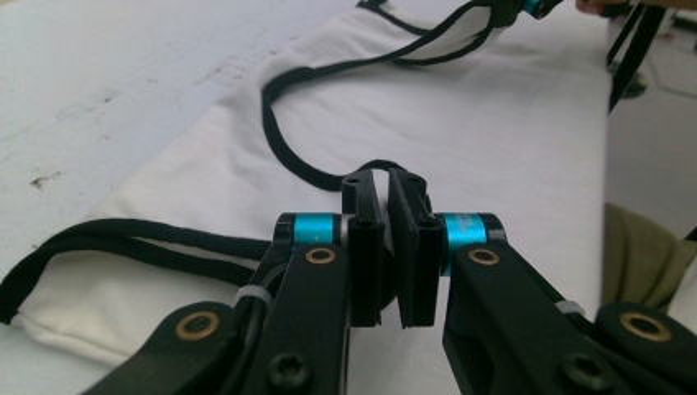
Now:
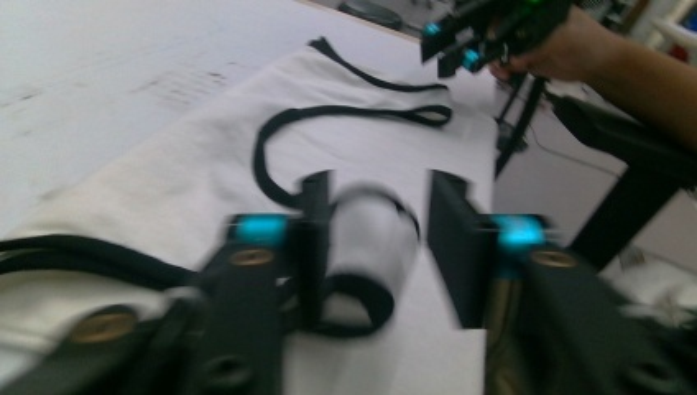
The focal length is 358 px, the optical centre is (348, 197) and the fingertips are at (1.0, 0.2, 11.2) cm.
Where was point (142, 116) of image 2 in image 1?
[206, 108]
